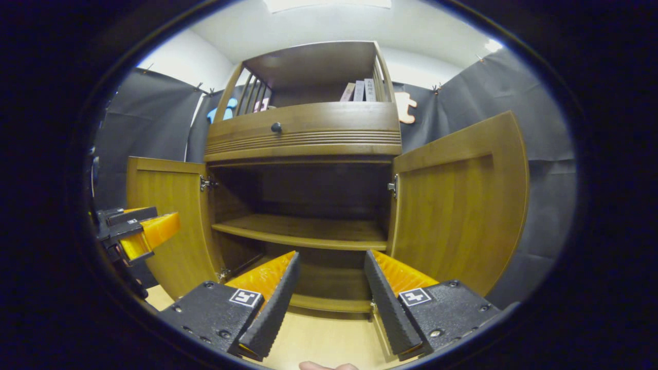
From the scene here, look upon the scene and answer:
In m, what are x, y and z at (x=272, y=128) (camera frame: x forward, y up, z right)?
(0.338, 0.156, -0.132)

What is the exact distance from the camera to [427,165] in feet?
0.657

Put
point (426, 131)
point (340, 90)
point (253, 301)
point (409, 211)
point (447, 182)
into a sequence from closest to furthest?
point (253, 301) < point (447, 182) < point (409, 211) < point (340, 90) < point (426, 131)

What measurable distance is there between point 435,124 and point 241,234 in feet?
4.230

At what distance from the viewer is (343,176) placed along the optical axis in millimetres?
640

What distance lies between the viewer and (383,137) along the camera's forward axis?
31.2cm

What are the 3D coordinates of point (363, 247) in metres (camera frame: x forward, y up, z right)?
(0.337, -0.147, 0.073)

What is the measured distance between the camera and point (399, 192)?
30.1 cm

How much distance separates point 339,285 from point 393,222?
0.438m

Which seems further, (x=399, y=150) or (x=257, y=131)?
(x=257, y=131)

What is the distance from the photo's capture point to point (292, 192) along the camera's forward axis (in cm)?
66.2

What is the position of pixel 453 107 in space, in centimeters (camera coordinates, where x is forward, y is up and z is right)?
(74.5, 62.9, 83.6)

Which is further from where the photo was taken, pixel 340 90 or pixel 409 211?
pixel 340 90

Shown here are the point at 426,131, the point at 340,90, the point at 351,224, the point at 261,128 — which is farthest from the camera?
the point at 426,131

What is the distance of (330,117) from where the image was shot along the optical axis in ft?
1.091

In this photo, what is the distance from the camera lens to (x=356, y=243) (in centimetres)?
35.6

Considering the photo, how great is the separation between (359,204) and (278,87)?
815 millimetres

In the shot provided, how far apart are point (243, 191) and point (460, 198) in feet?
2.139

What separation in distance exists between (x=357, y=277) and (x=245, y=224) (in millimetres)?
510

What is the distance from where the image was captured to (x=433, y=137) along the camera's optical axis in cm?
90.6

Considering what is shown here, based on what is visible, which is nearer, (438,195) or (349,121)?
(438,195)

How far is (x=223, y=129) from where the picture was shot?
377mm

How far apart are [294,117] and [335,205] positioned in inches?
16.07
